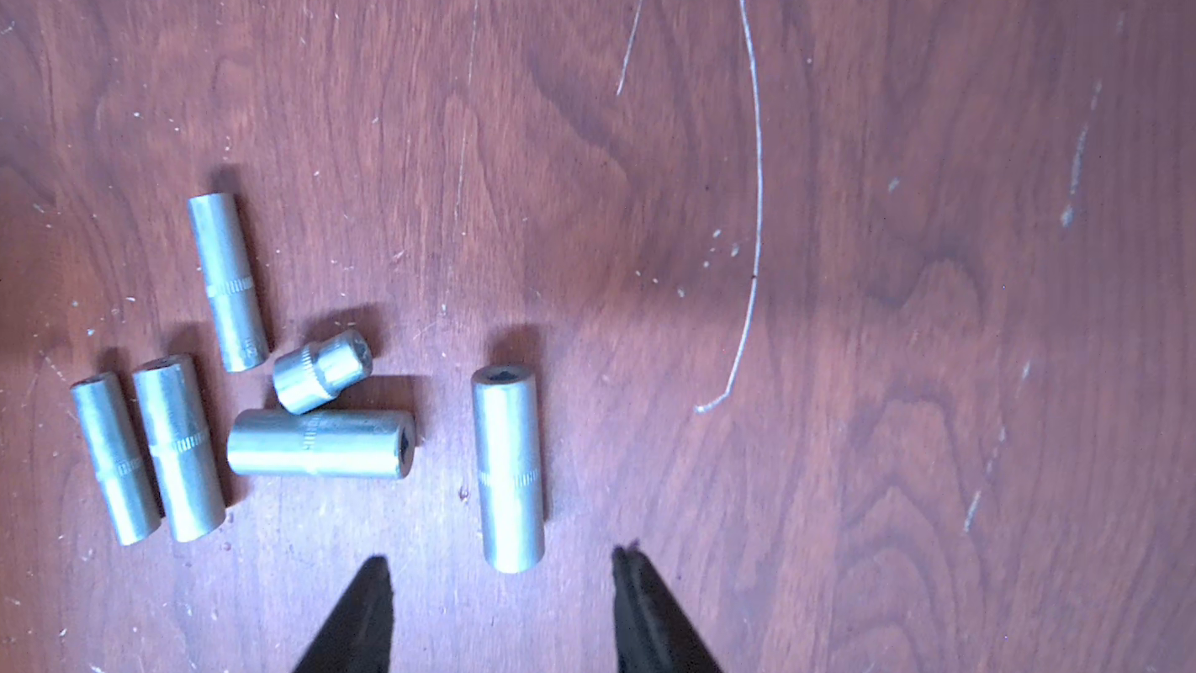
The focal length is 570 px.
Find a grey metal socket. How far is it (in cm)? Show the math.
Position in the image: (97, 394)
Endpoints: (90, 378), (143, 537)
Apparent span = √((143 − 90)² + (537 − 378)²) = 168 px
True span ≈ 4.6 cm
Distance from the camera = focal length × true span ÷ apparent span = 570 × 4.6 ÷ 168 = 15.6 cm
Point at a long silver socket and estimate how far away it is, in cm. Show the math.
Position in the image: (164, 384)
Endpoints: (160, 359), (200, 536)
Apparent span = √((200 − 160)² + (536 − 359)²) = 181 px
True span ≈ 4.8 cm
Distance from the camera = focal length × true span ÷ apparent span = 570 × 4.8 ÷ 181 = 15.1 cm
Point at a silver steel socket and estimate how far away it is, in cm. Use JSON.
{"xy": [226, 271], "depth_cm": 15.0}
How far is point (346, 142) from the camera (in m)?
0.150
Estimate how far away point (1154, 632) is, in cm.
13.8
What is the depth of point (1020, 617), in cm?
14.2
